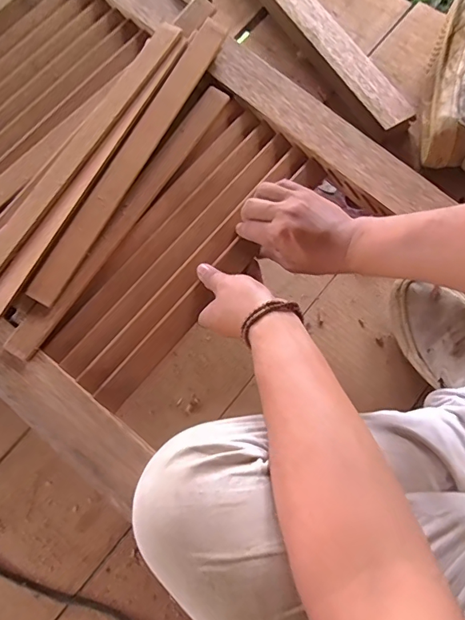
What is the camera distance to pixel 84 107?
53.8cm

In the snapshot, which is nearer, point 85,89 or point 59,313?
point 59,313

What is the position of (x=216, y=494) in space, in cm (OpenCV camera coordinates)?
(-1.2, 13.8, 33.4)

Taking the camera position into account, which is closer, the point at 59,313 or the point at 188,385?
the point at 59,313

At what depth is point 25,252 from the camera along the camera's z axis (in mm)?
484

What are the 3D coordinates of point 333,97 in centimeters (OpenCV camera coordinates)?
(16.4, -34.7, 72.7)

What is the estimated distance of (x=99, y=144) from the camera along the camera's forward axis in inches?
19.83

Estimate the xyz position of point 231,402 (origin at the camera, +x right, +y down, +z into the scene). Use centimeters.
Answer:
(-0.1, 12.6, 60.9)

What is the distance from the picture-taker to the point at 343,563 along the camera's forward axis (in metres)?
0.268

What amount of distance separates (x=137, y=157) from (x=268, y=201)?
0.163 metres

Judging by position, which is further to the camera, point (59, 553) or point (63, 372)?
point (59, 553)

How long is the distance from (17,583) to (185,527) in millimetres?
378

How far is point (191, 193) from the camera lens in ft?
1.762

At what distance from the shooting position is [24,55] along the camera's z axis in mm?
572

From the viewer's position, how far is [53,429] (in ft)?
1.498

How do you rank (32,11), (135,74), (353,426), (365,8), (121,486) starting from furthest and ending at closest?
(365,8)
(32,11)
(135,74)
(121,486)
(353,426)

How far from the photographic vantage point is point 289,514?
307 mm

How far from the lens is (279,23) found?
0.768 meters

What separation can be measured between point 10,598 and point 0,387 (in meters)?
0.290

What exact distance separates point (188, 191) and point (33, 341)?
9.64 inches

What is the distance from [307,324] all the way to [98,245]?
0.306 meters

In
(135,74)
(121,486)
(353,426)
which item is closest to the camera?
(353,426)

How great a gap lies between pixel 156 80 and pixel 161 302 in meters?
0.258
